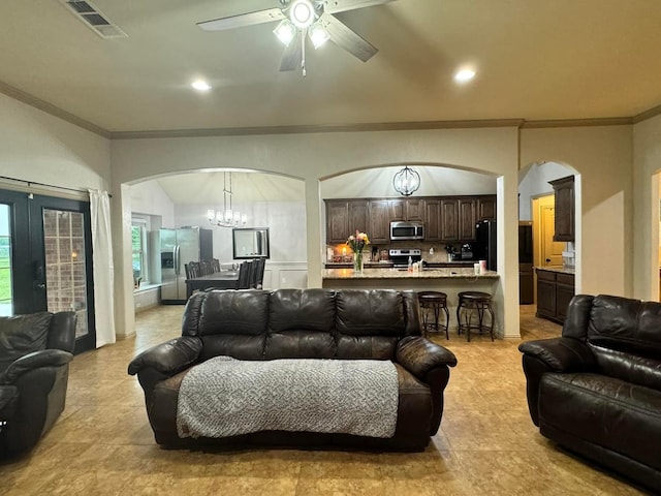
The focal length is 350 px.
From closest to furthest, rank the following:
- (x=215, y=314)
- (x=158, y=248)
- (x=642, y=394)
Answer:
1. (x=642, y=394)
2. (x=215, y=314)
3. (x=158, y=248)

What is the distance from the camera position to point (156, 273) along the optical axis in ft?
26.4

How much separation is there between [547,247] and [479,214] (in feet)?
5.27

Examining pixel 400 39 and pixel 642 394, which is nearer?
pixel 642 394

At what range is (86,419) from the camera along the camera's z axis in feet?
9.30

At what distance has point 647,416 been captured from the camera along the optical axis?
188cm

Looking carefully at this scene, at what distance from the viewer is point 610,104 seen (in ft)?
13.7

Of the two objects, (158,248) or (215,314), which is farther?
(158,248)

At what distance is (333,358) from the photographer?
113 inches

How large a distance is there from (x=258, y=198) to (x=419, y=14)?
656cm

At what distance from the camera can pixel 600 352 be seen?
253 centimetres

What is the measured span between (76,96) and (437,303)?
4931 millimetres

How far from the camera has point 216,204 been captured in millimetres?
8727

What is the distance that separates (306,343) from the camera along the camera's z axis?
2.91 metres

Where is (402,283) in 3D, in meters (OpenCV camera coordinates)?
(1.05, 0.52, 5.14)

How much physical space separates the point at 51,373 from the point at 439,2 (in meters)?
3.59

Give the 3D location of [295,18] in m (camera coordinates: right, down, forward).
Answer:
(-0.19, -1.29, 1.99)

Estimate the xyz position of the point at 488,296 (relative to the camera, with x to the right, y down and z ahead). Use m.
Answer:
(2.11, 0.64, 4.72)

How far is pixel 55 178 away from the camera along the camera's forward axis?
412 centimetres

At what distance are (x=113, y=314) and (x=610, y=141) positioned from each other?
23.4 feet

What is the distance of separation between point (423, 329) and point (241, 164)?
3.51 meters

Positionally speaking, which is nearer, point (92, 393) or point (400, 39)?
point (400, 39)

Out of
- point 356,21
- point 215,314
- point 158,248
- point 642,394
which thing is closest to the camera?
point 642,394
